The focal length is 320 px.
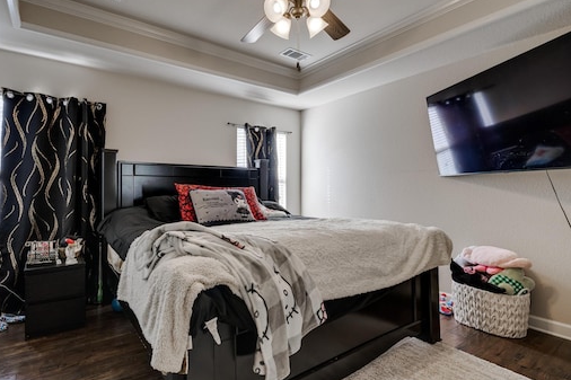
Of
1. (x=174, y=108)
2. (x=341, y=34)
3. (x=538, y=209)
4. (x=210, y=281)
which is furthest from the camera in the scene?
(x=174, y=108)

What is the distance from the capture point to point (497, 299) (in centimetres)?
261

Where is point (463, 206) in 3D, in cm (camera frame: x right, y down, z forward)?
(170, 16, 325)

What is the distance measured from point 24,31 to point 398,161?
12.3 feet

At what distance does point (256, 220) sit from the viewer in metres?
2.87

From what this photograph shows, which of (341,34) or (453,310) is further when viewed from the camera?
(453,310)

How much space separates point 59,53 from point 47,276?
6.53ft

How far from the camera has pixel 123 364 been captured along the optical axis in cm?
194

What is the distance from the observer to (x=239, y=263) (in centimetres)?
135

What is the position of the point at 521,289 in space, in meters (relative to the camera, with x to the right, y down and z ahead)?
(1.81, 0.77, 2.64)

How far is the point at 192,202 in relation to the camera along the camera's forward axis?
108 inches

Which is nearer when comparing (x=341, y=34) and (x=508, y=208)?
(x=341, y=34)

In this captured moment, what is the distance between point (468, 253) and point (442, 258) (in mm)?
967

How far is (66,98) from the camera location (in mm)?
2873

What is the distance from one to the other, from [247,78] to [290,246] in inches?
99.4

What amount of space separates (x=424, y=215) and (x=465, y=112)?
115cm

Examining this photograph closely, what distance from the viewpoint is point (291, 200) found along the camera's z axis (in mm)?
4936

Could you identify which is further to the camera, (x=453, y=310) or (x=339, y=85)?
(x=339, y=85)

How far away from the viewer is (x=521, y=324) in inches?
102

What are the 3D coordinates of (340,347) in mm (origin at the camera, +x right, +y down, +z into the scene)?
(306, 909, 1862)

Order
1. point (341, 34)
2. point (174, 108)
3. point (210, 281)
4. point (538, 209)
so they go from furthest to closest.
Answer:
point (174, 108)
point (538, 209)
point (341, 34)
point (210, 281)

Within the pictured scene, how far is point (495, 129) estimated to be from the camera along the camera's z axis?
2714 mm

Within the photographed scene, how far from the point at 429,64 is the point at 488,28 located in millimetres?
680
